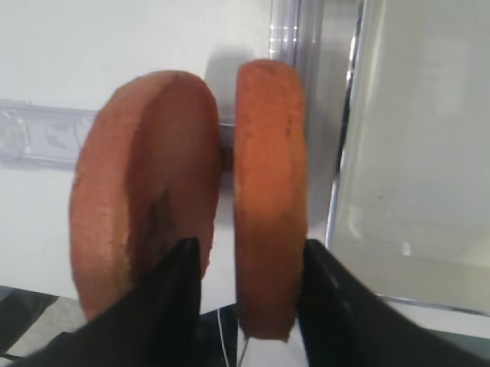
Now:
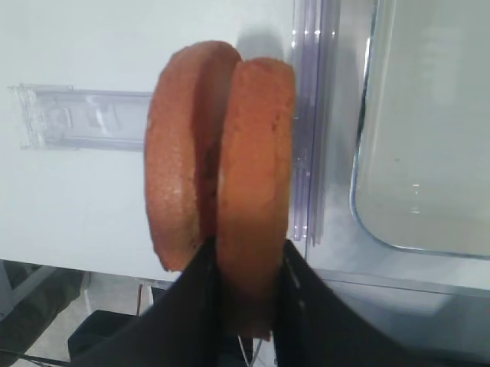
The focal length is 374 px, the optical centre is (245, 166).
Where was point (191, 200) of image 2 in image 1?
[124, 270]
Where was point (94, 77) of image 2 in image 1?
[53, 93]
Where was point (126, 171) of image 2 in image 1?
hidden
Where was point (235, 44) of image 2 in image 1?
[205, 67]
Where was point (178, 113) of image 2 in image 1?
[110, 167]
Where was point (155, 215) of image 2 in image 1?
[82, 284]
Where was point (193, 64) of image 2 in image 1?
[135, 105]
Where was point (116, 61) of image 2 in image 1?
[77, 77]
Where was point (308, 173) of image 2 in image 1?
hidden
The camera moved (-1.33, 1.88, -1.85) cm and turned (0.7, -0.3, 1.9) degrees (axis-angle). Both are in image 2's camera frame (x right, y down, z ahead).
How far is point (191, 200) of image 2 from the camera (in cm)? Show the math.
Same point in image 1: (124, 270)
Lens distortion: small
With the camera's turn undone = (124, 270) rotated by (-0.7, 0.3, -1.9) degrees = (129, 279)
Parallax in y = 279 - 200 = 79 px
Pixels from centre = 279 - 166 = 113 px
Depth = (focal length · move down - pixels from centre · move ahead) / parallax = (374 · 1.88 - 113 · (-1.85)) / 79 = (703.12 - (-209.05)) / 79 = 912.17 / 79 = 11.5 cm
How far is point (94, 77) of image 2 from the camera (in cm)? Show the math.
Same point in image 1: (53, 93)
Lens distortion: small
With the camera's turn undone = (53, 93) rotated by (-0.7, 0.3, -1.9) degrees = (54, 104)
Parallax in x = 54 - 94 = -40 px
Pixels from centre = 54 - 245 = -191 px
Depth = (focal length · move right - pixels from centre · move ahead) / parallax = (374 · (-1.33) - (-191) · (-1.85)) / (-40) = (-497.42 - 353.35) / (-40) = -850.77 / (-40) = 21.3 cm
